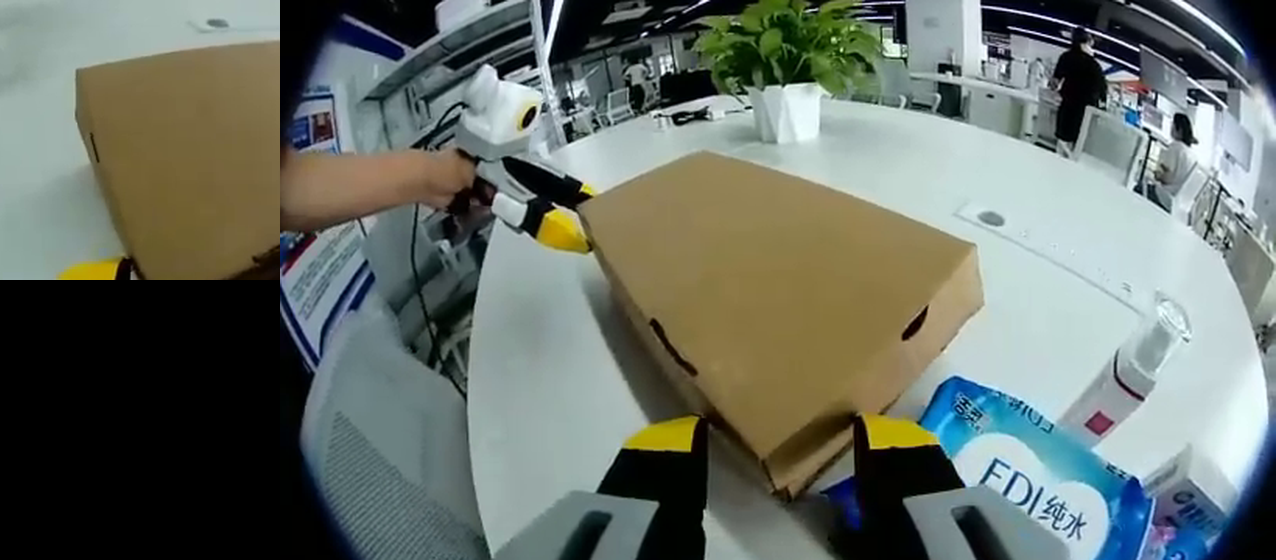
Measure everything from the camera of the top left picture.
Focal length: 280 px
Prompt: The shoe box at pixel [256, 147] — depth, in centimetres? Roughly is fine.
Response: Depth: 13 cm.

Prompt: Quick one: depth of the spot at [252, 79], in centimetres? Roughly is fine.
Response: 17 cm or so.

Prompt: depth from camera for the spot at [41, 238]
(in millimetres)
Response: Approximately 202 mm.

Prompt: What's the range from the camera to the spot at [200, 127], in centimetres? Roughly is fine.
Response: Roughly 14 cm from the viewpoint.

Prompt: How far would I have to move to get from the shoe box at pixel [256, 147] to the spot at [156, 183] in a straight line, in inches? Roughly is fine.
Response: Around 2 in, point to point.

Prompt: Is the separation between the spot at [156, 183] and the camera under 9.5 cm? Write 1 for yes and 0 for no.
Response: 0

